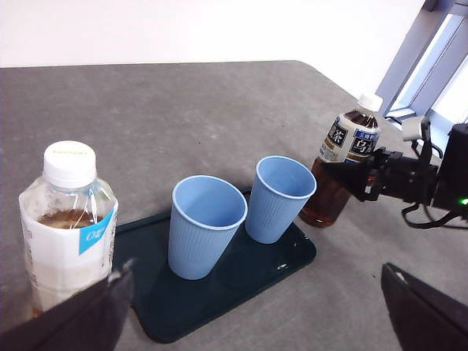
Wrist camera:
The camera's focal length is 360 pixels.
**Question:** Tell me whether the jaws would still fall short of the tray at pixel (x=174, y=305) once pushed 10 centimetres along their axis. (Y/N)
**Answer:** Y

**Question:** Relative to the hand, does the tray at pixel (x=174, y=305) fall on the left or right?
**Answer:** left

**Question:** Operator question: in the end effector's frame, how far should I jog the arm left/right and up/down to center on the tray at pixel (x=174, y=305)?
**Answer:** left: 9.5 centimetres, down: 19.3 centimetres

